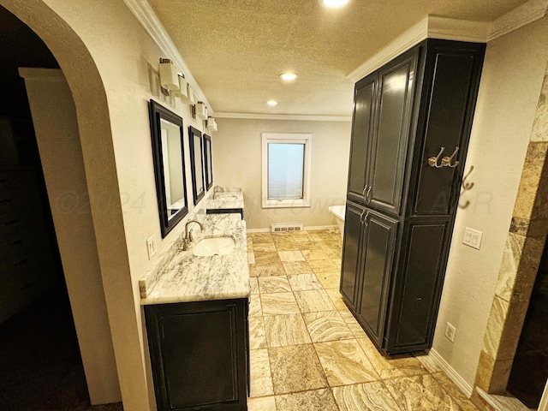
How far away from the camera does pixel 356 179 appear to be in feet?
7.09

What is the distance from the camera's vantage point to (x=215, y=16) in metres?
1.30

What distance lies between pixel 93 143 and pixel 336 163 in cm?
448

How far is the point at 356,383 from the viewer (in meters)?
1.64

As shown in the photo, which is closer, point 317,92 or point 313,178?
point 317,92

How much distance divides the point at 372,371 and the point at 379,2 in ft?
7.80

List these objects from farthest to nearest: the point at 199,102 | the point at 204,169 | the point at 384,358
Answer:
the point at 204,169 > the point at 199,102 > the point at 384,358

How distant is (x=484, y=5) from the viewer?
1.19 metres

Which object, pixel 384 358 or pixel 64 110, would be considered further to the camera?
pixel 384 358

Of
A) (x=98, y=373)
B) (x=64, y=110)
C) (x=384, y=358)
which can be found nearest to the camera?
(x=64, y=110)

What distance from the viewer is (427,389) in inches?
63.0

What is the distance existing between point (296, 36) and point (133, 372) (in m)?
2.21

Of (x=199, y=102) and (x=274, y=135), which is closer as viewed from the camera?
(x=199, y=102)

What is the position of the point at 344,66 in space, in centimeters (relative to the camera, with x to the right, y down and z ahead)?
(62, -122, 200)

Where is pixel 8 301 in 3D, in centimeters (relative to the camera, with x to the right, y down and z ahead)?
(-249, 90, 214)

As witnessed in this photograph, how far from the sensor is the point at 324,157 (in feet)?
15.8

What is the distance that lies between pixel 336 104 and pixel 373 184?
2.13 metres

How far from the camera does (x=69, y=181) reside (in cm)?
120

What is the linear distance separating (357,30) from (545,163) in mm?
1256

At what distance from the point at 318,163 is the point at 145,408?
4.39m

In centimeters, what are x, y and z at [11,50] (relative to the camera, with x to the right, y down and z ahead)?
(-178, -105, 154)

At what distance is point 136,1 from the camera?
1.11 m

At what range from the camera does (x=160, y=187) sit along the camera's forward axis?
1.45 meters
